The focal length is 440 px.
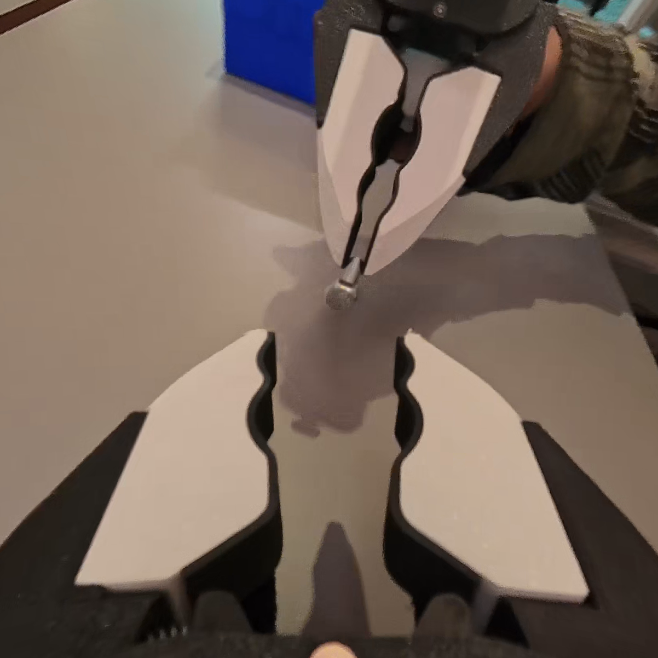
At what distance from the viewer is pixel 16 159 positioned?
0.993 ft

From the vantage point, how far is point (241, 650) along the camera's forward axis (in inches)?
1.88

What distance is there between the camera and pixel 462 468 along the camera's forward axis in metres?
0.08

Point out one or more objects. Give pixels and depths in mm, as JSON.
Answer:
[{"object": "bolt", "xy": [344, 291], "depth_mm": 180}, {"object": "blue bin", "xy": [273, 15], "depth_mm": 428}]

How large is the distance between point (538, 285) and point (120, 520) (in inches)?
14.71

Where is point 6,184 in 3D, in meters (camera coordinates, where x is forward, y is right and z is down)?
(0.285, -0.196, -0.085)

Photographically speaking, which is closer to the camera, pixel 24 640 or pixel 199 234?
pixel 24 640

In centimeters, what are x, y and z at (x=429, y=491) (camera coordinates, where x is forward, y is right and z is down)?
(7.4, 1.8, 2.9)

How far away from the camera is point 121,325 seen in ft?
0.77

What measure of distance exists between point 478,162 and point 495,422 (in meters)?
0.13

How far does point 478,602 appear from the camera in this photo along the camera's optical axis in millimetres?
60

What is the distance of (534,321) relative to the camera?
13.20 inches

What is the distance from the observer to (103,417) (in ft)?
0.65

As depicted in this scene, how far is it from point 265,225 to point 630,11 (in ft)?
14.35

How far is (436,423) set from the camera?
8.9cm

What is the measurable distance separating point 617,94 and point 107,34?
44.9 cm
